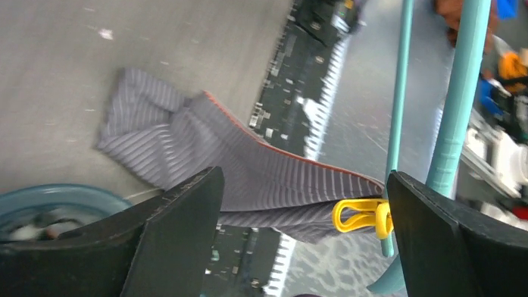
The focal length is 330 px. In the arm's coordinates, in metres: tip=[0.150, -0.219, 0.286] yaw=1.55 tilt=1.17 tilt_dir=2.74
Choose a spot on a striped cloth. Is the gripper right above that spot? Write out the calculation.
Striped cloth: pixel (171, 134)
Where the gripper would land: (142, 182)
Offset right in the image ≈ 0.022 m
Offset up in the image ≈ 0.052 m
Image right, in the arm's axes = (cos(yaw), sin(yaw)) = (cos(1.55), sin(1.55)) = (0.021, 1.000)
Image up, in the arm's axes = (-sin(yaw), cos(yaw)) = (-1.000, 0.021)
Move = offset right * image right + offset up * image up = 0.022 * (0.021, 1.000) + 0.052 * (-1.000, 0.021) = (-0.052, 0.023) m
Target = tip + move = (0.150, -0.219) + (-0.052, 0.023) = (0.098, -0.196) m
Length of the move = sqrt((-0.052)^2 + 0.023^2) = 0.057 m
Lined up (within 0.02 m)? 0.057 >= 0.02, so no
